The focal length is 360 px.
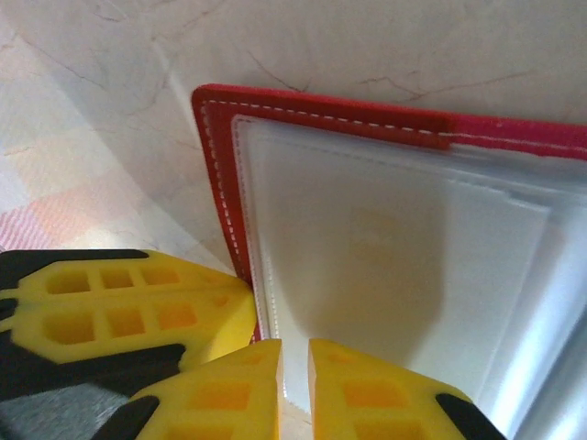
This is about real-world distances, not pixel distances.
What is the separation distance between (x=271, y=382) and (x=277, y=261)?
0.035 meters

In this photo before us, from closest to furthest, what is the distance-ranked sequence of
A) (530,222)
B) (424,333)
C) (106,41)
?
(530,222) → (424,333) → (106,41)

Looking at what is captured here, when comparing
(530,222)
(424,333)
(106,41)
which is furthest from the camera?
(106,41)

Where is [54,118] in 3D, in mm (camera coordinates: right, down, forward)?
(-106, -47, 162)

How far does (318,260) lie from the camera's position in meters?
0.088

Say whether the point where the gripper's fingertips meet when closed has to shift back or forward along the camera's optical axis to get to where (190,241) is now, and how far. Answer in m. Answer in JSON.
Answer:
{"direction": "forward", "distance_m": 0.044}

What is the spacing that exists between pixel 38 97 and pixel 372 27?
6.53 inches

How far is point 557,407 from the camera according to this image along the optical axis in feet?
0.214

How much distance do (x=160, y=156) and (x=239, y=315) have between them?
60 mm

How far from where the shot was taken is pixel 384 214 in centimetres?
7.1

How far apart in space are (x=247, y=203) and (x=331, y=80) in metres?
0.038

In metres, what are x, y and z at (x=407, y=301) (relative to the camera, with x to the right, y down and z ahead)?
(0.025, 0.017, 0.077)

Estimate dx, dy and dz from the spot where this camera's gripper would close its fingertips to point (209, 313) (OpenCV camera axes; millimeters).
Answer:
(-23, -10, 5)

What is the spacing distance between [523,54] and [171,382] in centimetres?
7.9

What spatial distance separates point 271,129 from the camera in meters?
0.078

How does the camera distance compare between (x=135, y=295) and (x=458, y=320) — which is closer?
(x=458, y=320)

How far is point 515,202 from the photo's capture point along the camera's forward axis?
0.180 feet

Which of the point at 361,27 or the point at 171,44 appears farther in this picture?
the point at 171,44

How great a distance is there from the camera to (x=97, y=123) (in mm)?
138

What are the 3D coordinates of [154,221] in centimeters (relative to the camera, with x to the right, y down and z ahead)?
(-5.5, 0.0, 14.7)

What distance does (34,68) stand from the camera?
0.493 feet

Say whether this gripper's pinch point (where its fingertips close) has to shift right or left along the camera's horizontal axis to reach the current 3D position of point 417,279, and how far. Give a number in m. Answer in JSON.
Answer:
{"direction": "right", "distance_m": 0.025}

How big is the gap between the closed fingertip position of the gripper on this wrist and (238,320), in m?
0.021

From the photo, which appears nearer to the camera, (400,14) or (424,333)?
(400,14)

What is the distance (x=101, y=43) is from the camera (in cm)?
11.2

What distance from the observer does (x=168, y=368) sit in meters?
0.080

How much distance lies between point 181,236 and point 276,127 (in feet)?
0.254
